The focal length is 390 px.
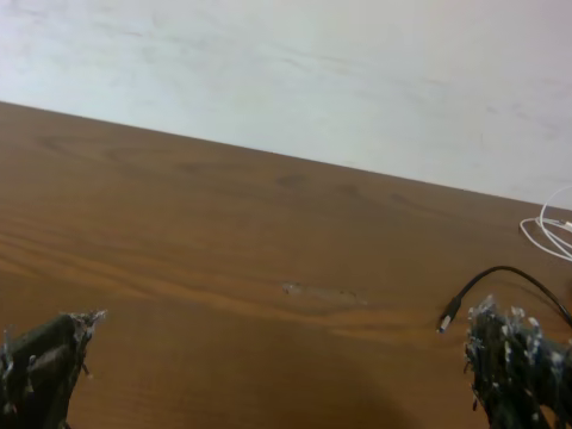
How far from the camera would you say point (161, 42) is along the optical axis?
542 mm

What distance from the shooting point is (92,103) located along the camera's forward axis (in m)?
0.591

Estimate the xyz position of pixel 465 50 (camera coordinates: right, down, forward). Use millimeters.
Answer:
(243, -223, 532)

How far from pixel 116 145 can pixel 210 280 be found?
303 millimetres

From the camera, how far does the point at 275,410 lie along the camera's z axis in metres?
0.257

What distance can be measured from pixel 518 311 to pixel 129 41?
593mm

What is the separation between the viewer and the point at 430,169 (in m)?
0.622

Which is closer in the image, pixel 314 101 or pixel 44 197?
pixel 44 197

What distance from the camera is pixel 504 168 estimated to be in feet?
2.019

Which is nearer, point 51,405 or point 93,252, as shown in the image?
point 51,405

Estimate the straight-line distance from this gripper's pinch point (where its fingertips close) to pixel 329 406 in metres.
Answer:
0.201

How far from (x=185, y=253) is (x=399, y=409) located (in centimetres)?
22.6

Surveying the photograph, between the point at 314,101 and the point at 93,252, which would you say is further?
the point at 314,101

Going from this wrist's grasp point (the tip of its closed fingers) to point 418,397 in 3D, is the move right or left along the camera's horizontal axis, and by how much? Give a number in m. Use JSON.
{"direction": "right", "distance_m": 0.102}

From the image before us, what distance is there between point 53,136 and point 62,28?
0.159 metres

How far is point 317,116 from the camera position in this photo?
0.587 metres

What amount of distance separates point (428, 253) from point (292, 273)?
0.577 feet

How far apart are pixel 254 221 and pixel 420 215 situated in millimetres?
235

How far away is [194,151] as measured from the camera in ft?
1.861

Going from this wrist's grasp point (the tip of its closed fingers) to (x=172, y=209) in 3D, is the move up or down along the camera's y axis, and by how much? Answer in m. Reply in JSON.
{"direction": "up", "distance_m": 0.040}

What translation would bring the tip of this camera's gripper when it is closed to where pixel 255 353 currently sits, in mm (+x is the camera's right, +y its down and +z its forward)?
(-19, 71, 198)

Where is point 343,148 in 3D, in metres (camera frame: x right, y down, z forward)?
(0.090, -0.104, 0.611)

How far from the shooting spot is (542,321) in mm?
389

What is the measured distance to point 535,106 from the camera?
566mm

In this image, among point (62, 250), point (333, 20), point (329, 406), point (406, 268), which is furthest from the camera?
point (333, 20)

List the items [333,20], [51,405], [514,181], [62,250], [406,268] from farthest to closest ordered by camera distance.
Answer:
[514,181], [333,20], [406,268], [62,250], [51,405]

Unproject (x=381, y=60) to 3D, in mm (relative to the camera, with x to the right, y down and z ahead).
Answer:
(133, -215, 543)
